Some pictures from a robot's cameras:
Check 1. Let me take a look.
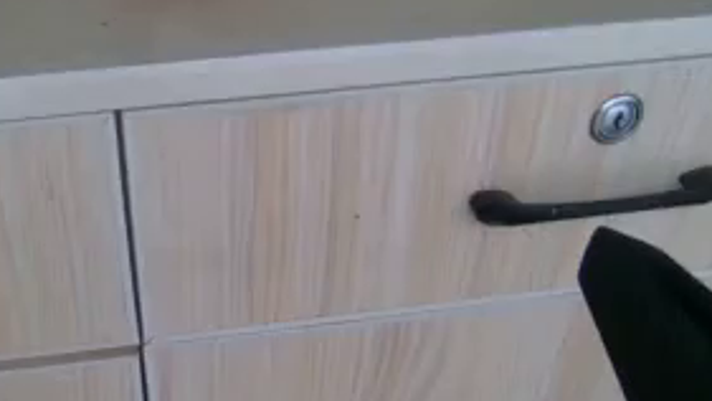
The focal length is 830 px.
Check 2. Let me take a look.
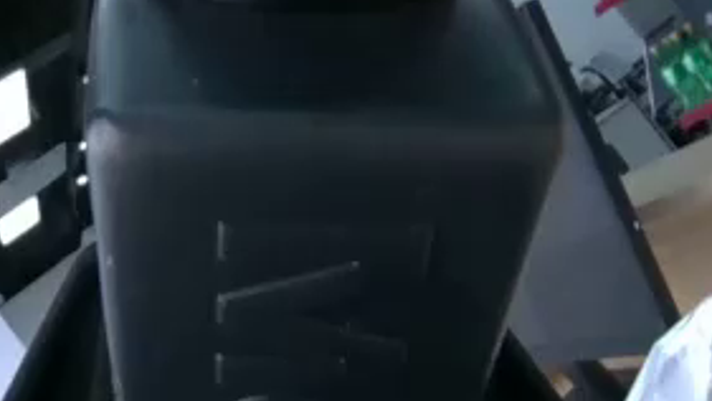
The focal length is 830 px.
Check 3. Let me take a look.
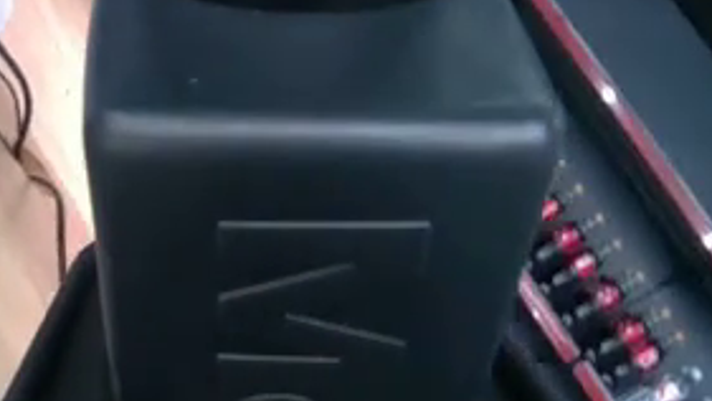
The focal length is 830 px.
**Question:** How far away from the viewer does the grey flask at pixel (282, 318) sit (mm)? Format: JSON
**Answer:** {"result_mm": 65}

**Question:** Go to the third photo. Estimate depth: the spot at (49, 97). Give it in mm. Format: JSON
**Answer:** {"result_mm": 639}

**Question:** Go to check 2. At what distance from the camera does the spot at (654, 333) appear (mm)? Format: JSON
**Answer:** {"result_mm": 647}

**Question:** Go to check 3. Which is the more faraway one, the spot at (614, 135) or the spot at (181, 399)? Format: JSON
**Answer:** {"result": "spot at (614, 135)"}

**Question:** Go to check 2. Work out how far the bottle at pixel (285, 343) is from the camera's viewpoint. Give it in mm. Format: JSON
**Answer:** {"result_mm": 67}

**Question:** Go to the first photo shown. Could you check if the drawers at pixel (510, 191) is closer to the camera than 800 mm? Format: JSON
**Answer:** {"result": true}

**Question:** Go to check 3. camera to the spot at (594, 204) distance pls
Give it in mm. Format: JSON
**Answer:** {"result_mm": 2091}

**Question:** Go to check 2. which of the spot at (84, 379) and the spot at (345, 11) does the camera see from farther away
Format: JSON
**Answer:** {"result": "spot at (84, 379)"}

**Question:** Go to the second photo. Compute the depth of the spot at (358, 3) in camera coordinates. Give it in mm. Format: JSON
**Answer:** {"result_mm": 64}

